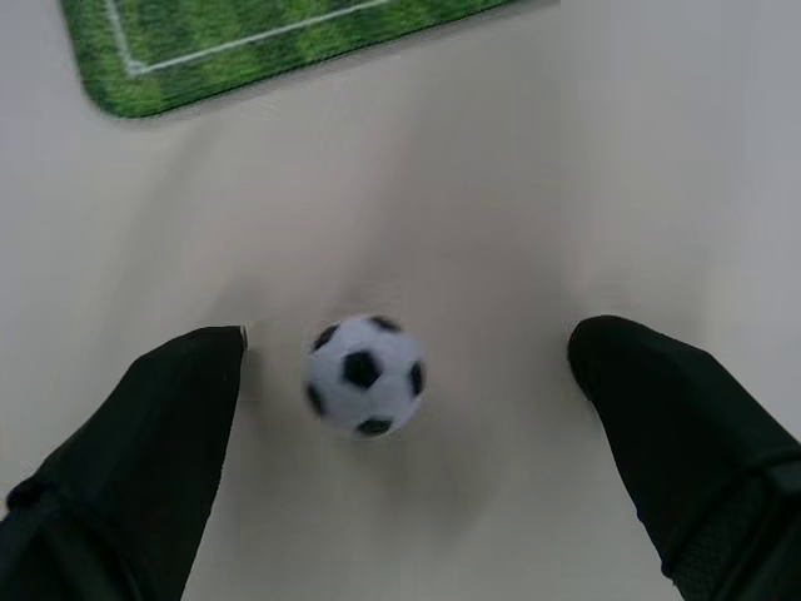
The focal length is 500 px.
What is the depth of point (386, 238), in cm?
11.1
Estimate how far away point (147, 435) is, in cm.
6.2
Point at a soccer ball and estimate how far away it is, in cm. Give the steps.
Position in the image: (366, 385)
Edges: (365, 317), (365, 436)
Size in the image = 436 - 317 = 119 px
True size ≈ 2.1 cm
Depth = focal length * true size / size in the image = 500 * 2.1 / 119 = 8.8 cm
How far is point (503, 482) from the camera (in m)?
0.094
